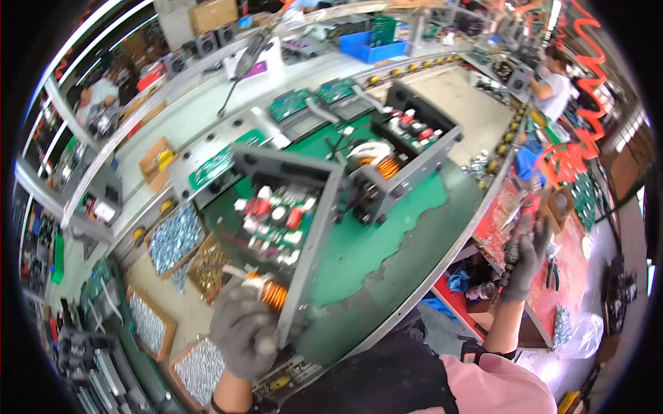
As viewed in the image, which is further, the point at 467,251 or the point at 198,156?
the point at 467,251

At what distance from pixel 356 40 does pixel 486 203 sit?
34.93 inches

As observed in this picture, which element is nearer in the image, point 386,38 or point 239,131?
point 239,131

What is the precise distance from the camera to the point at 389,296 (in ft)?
1.235

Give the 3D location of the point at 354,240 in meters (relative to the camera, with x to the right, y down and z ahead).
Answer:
(0.034, 0.060, 0.429)

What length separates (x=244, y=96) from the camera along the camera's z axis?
72.7 centimetres

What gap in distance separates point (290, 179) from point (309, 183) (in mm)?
35

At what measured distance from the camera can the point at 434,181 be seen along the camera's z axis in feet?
1.652

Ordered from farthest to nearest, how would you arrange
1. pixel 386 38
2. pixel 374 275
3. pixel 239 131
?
pixel 386 38, pixel 239 131, pixel 374 275

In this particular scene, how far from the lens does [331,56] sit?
29.67 inches

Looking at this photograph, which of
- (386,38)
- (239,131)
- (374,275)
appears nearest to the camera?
(374,275)

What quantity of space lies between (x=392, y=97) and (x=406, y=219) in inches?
12.53

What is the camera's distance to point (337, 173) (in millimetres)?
311

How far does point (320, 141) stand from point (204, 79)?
0.775 m

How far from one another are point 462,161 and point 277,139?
0.625 metres

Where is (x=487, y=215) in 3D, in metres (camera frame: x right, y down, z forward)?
(0.415, 0.011, 0.480)

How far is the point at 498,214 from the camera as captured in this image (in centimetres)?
48.6

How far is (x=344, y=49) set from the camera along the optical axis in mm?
760

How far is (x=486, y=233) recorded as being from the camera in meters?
0.459

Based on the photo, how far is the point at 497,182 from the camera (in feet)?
1.701

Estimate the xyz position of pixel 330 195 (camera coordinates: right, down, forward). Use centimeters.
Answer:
(-1.0, -2.3, 29.8)

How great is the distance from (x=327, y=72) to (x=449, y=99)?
23.54 inches
